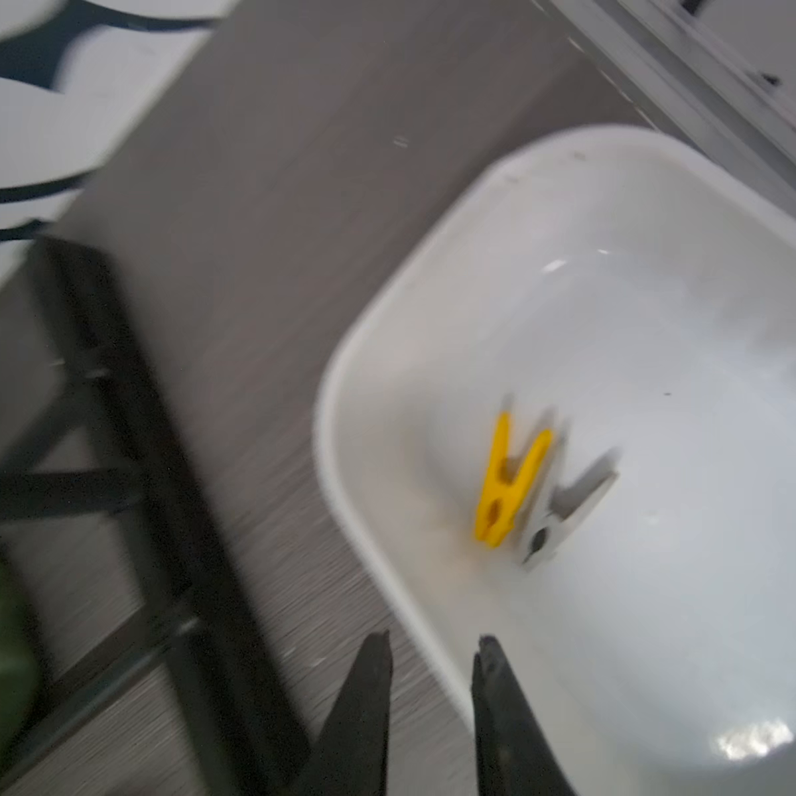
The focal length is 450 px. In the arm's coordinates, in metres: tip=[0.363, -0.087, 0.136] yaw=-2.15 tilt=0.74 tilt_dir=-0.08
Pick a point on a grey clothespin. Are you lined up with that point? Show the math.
Grey clothespin: at (576, 522)
Spot straight below the gripper: (548, 568)
Offset right in the image ≈ 0.013 m
Offset up in the image ≈ 0.019 m
Image right, in the arm's axes = (cos(yaw), sin(yaw)) = (cos(-2.15), sin(-2.15)) = (-0.547, -0.837)
Image up, in the arm's axes = (-sin(yaw), cos(yaw)) = (0.837, -0.547)
Move = offset right × image right + offset up × image up = 0.013 × (-0.547, -0.837) + 0.019 × (0.837, -0.547) = (0.009, -0.021) m
Target = tip + move = (0.363, -0.087) + (0.009, -0.021) = (0.372, -0.108) m
Length of the move = √(0.009² + (-0.021)²) = 0.023 m
Lined up (within 0.02 m)? 0.023 ≥ 0.02, so no
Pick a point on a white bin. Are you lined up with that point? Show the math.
White bin: at (728, 428)
Spot straight below the gripper: (548, 568)
Offset right in the image ≈ 0.073 m
Offset up in the image ≈ 0.056 m
Image right, in the arm's axes = (cos(yaw), sin(yaw)) = (cos(-2.15), sin(-2.15)) = (-0.547, -0.837)
Image up, in the arm's axes = (-sin(yaw), cos(yaw)) = (0.837, -0.547)
Move = offset right × image right + offset up × image up = 0.073 × (-0.547, -0.837) + 0.056 × (0.837, -0.547) = (0.007, -0.092) m
Target = tip + move = (0.363, -0.087) + (0.007, -0.092) = (0.370, -0.179) m
Length of the move = √(0.007² + (-0.092)²) = 0.092 m
Lined up (within 0.02 m)? 0.092 ≥ 0.02, so no
